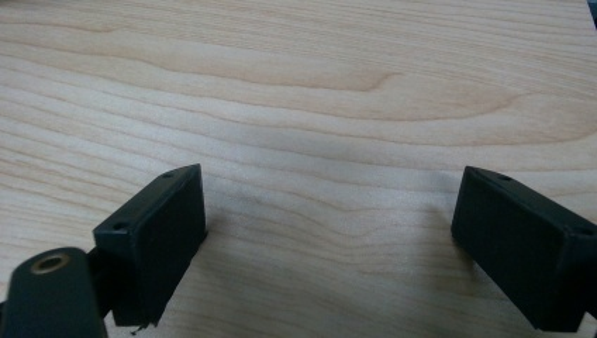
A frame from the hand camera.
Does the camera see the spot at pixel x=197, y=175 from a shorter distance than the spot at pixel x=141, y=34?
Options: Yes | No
Yes
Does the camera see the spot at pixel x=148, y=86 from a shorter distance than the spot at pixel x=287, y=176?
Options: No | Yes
No
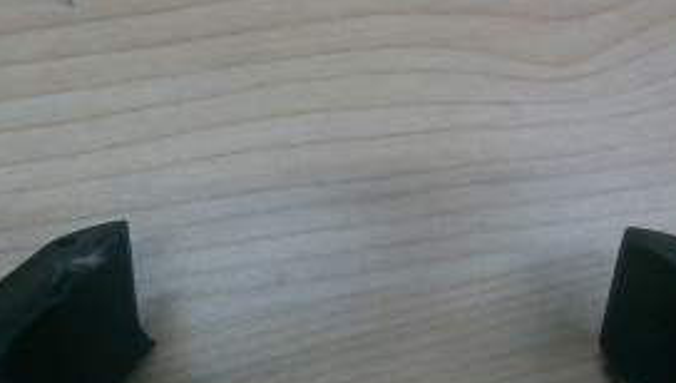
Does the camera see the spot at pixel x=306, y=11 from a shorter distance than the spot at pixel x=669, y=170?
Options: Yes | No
No
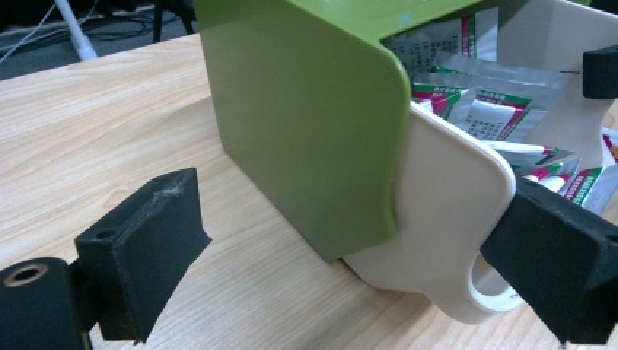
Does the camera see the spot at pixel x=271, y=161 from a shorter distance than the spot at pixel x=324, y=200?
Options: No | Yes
No
